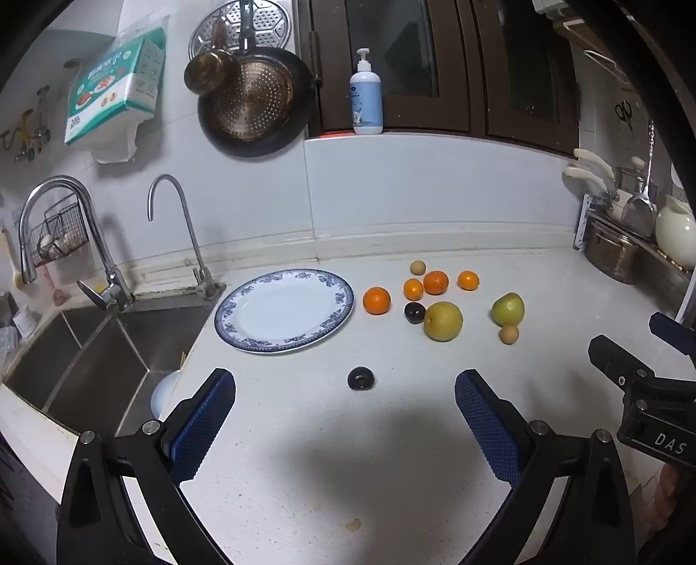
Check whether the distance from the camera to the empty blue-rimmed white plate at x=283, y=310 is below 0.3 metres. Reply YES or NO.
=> NO
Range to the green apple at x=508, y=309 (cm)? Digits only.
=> 30.9
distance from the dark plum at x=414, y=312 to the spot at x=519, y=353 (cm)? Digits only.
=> 15.4
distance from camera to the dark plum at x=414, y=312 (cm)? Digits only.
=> 34.9
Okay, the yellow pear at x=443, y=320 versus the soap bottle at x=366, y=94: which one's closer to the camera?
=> yellow pear
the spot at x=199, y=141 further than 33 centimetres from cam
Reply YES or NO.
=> YES
